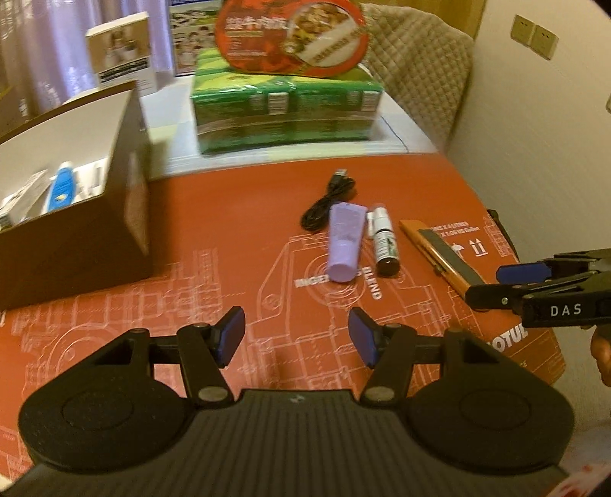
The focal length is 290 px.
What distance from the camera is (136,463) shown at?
0.034 meters

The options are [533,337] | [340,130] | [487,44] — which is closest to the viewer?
[533,337]

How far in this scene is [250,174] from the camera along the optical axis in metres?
0.367

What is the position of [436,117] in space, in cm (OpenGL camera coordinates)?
(46.9, 42.2, -81.2)

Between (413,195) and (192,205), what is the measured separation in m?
0.290

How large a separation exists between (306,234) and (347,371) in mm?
152

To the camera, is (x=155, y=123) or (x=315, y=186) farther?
(x=155, y=123)

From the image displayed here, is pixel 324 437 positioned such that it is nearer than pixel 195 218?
Yes

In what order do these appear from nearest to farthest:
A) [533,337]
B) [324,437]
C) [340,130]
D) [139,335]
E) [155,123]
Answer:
[324,437]
[139,335]
[533,337]
[340,130]
[155,123]

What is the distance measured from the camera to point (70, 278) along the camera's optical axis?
218mm

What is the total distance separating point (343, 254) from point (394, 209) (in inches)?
4.96

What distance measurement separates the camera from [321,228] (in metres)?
0.320

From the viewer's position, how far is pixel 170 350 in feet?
0.286

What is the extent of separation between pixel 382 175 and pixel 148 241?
1.039 ft

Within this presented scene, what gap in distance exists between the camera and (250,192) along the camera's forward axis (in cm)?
34.8

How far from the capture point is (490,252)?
12.40 inches

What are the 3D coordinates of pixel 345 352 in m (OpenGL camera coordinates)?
(0.042, -0.097, -0.237)

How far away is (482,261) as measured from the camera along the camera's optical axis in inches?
12.05

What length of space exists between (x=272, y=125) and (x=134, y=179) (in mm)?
198

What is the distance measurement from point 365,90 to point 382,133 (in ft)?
0.359

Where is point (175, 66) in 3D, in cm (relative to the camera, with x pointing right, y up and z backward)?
(-28.7, 41.5, -53.5)

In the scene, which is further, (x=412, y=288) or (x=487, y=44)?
(x=487, y=44)

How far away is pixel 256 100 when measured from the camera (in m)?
0.331
